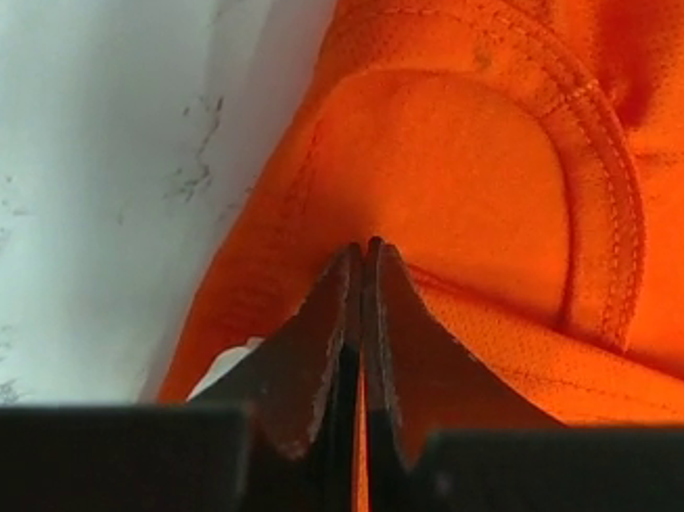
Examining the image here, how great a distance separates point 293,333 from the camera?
10.4 cm

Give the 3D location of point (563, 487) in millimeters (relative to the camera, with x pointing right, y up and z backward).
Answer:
(9, -9, -33)

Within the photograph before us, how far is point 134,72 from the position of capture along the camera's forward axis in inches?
5.12

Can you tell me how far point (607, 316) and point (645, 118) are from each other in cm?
4.3

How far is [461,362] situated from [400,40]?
0.208 feet

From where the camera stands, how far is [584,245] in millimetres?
166

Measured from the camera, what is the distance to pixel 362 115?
14.4 cm

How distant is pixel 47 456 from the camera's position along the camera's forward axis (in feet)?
0.113

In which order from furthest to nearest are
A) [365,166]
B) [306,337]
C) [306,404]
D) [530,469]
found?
1. [365,166]
2. [306,337]
3. [306,404]
4. [530,469]

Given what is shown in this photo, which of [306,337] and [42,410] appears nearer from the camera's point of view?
[42,410]

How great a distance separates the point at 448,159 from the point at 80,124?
0.066 m

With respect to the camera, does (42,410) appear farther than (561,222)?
No

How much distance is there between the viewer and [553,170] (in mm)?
159

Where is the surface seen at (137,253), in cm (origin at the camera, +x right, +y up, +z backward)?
(-3.5, 0.1, -14.2)

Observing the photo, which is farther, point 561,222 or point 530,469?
point 561,222

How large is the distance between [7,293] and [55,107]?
0.106 ft

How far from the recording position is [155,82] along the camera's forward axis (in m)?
0.132

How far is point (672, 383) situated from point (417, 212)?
0.075 meters

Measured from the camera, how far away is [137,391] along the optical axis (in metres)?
0.152

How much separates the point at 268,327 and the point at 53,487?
11.9 cm

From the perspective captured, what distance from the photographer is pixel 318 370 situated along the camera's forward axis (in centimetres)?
9.1

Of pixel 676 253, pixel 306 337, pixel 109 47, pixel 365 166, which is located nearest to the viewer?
pixel 306 337

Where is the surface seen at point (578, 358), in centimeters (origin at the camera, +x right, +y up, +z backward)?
(5.0, -2.1, -17.3)
